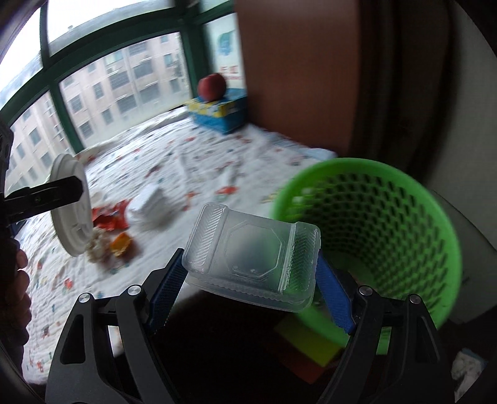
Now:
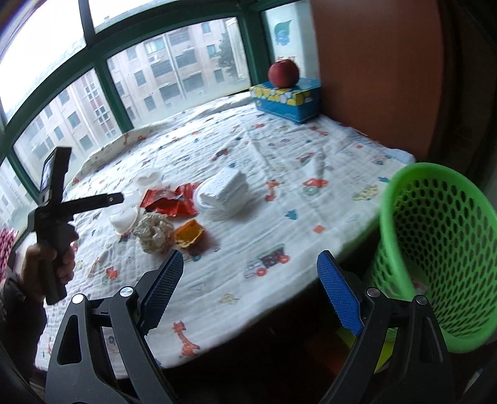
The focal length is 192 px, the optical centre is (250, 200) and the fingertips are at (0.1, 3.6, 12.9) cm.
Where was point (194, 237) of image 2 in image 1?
[124, 247]
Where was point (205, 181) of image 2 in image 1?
[135, 197]
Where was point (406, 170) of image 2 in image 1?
[314, 167]
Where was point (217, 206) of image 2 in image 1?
[141, 218]
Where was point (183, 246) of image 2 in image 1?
[117, 255]
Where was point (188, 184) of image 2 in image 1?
[124, 201]
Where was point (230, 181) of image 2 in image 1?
[150, 197]
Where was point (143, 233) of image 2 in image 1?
[87, 246]
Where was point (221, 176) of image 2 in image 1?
[144, 193]
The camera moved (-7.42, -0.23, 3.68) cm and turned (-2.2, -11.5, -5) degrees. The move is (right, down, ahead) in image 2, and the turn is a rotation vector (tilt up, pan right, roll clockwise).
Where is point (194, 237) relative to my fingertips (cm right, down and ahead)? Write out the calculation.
Match in image 1: (124, 247)
Lens distortion: too large to triangulate
Estimated depth ≈ 25.4 cm
Right of the camera ≈ -7.7 cm
Down from the camera ≈ 5.1 cm
Offset = (right, down, depth) - fingertips = (-7.7, 5.1, 25.4) - (0.1, 3.6, 12.9) = (-7.8, 1.5, 12.5) cm
Between the fingers? no
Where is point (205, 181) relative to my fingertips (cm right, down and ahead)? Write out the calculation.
Match in image 1: (135, 197)
Lens distortion: too large to triangulate
Estimated depth ≈ 33.1 cm
Right of the camera ≈ -7.9 cm
Down from the camera ≈ -3.4 cm
Offset = (right, down, depth) - fingertips = (-7.9, -3.4, 33.1) - (0.1, 3.6, 12.9) = (-8.0, -7.0, 20.2) cm
Between the fingers? no
